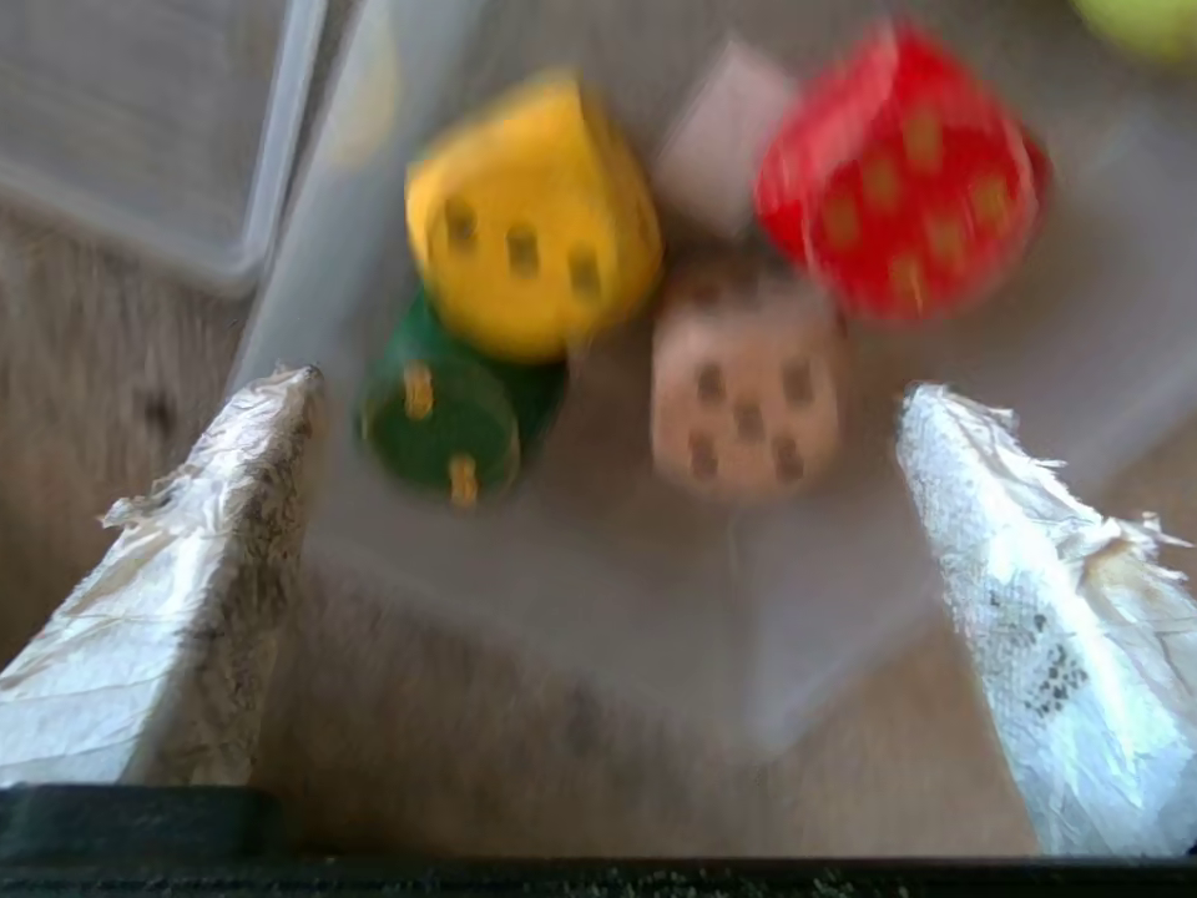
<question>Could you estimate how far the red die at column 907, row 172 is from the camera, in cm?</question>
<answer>15.9 cm</answer>
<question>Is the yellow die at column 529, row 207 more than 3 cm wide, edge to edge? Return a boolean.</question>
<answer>true</answer>
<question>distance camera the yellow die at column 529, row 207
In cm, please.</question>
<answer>17.2 cm</answer>
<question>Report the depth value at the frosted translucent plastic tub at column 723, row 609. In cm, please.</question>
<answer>30.2 cm</answer>
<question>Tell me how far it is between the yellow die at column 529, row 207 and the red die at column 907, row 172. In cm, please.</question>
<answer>7.7 cm</answer>
